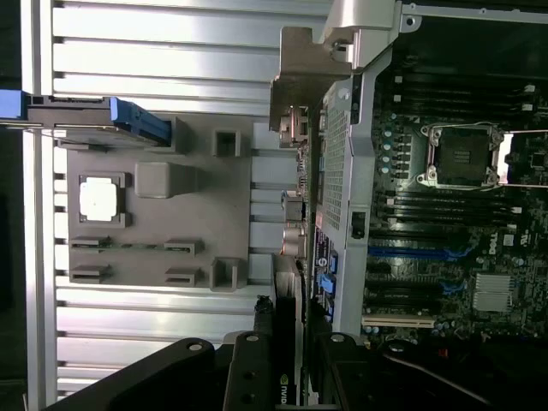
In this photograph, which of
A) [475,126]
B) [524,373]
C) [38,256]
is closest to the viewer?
[524,373]

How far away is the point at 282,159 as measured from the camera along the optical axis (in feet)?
1.337

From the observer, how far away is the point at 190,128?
0.398m

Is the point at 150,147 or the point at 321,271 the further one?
the point at 321,271

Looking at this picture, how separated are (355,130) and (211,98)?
21.3 cm

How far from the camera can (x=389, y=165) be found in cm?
38.9

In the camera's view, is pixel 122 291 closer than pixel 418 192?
No

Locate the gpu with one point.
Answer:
(285, 378)

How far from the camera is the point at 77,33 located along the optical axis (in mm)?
391

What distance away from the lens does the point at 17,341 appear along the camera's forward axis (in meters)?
1.291

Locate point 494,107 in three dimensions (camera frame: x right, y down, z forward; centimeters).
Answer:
(25.3, -11.7, 38.1)

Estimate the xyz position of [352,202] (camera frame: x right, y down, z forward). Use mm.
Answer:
(57, -5, 243)

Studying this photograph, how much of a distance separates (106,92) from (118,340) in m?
0.307

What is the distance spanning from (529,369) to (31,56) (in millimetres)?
649

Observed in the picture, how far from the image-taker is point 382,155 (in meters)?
0.387

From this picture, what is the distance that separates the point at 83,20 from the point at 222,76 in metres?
0.174

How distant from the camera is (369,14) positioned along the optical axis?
0.231 meters

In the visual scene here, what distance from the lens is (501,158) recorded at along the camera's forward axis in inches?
14.98
